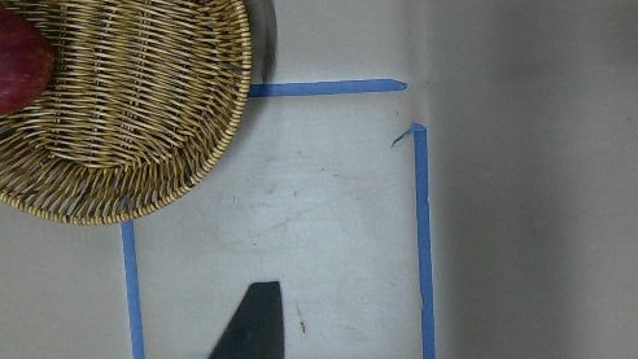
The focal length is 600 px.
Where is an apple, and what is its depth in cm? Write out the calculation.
Position in the image: (18, 53)
Endpoints: (20, 16), (20, 109)
Size in pixels = 109 - 16 = 93 px
Real size ≈ 6.5 cm
Depth = focal length * real size / size in pixels = 600 * 6.5 / 93 = 41.9 cm
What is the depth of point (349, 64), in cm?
45.8
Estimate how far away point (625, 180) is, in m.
0.463
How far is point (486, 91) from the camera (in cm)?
45.8
